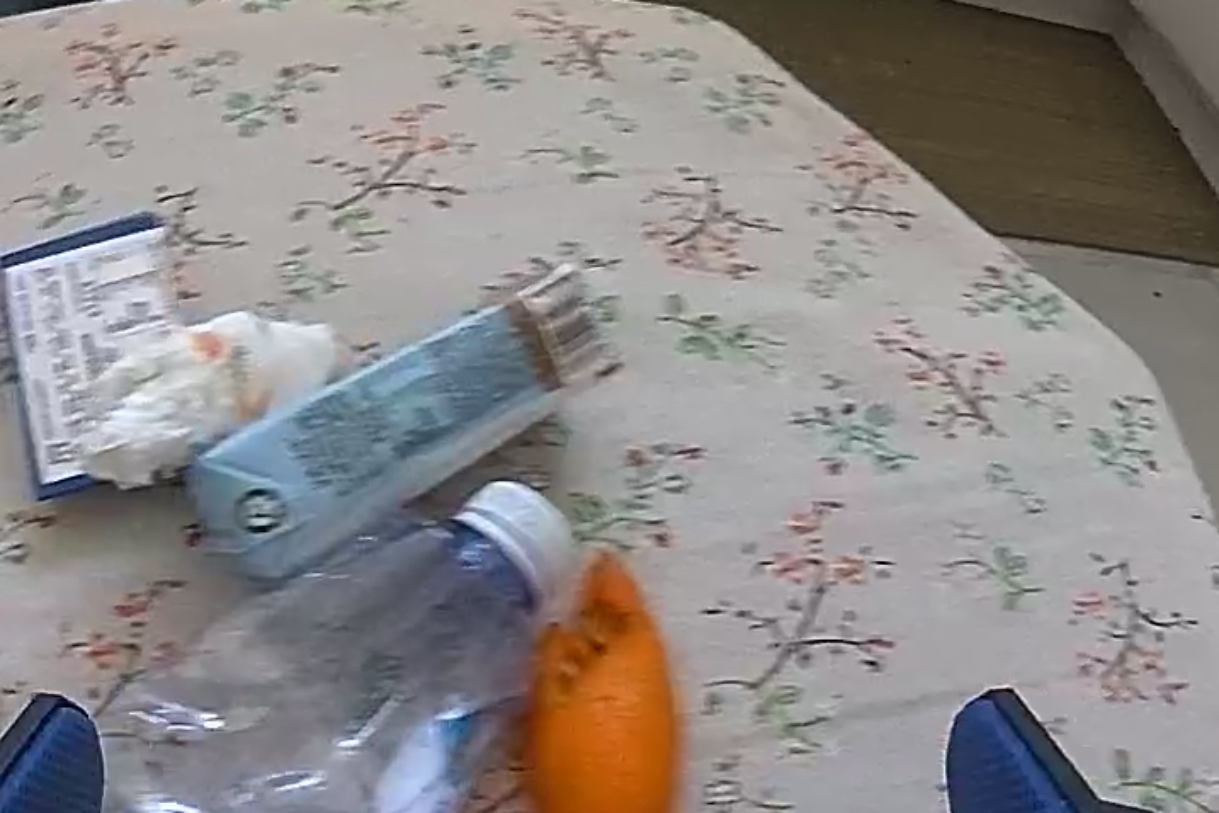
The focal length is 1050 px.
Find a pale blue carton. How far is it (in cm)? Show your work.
Pixel: (388, 439)
Endpoints: (204, 537), (598, 330)
Span in pixels = √((598 − 204)² + (537 − 330)²) = 445 px
Actual span ≈ 12.3 cm
Depth = focal length × actual span ÷ span in pixels = 1050 × 12.3 ÷ 445 = 29.0 cm
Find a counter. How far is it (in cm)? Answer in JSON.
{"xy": [873, 363], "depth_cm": 36.9}
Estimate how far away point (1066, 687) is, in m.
0.29
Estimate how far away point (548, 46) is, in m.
0.44
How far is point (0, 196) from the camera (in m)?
0.37
